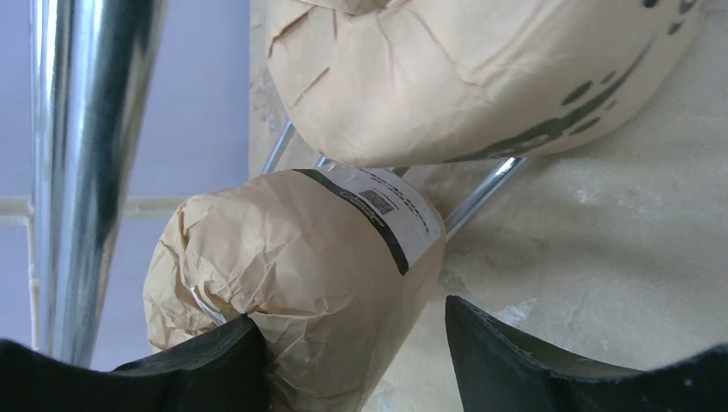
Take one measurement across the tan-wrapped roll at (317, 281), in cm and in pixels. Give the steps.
Real size ≈ 8.5 cm
Edge pixels: (175, 213), (411, 326)
Size in the image = √((411 − 175)² + (326 − 213)²) = 262 px
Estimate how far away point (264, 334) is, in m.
0.099
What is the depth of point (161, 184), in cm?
40.3
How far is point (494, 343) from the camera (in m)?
0.092
